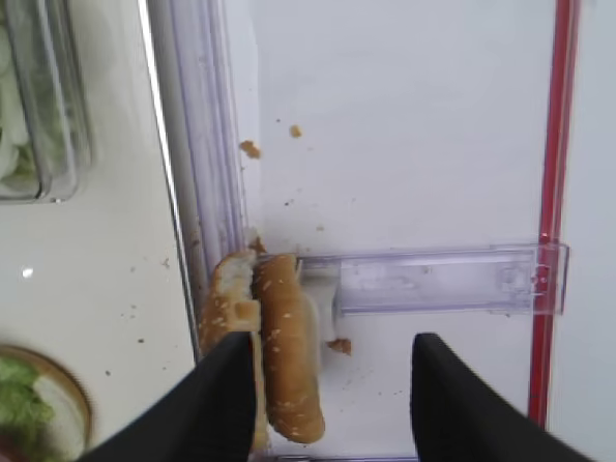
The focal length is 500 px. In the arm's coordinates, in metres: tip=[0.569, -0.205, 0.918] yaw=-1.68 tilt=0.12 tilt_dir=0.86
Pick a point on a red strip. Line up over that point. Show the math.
Red strip: pixel (539, 372)
Where the gripper would land: (359, 208)
Error right in the image ≈ 0.102 m
Error up in the image ≈ -0.093 m
Image right, in the arm's axes = (cos(yaw), sin(yaw)) = (cos(-1.68), sin(-1.68)) = (-0.109, -0.994)
Image up, in the arm's axes = (-sin(yaw), cos(yaw)) = (0.994, -0.109)
Move = error right × image right + error up × image up = 0.102 × (-0.109, -0.994) + (-0.093) × (0.994, -0.109) = (-0.104, -0.091) m
New position = tip + move = (0.569, -0.205) + (-0.104, -0.091) = (0.465, -0.296) m
Length of the move = √((-0.104)² + (-0.091)²) = 0.138 m
Already lined up (within 0.02 m)? 0.138 ≥ 0.02, so no
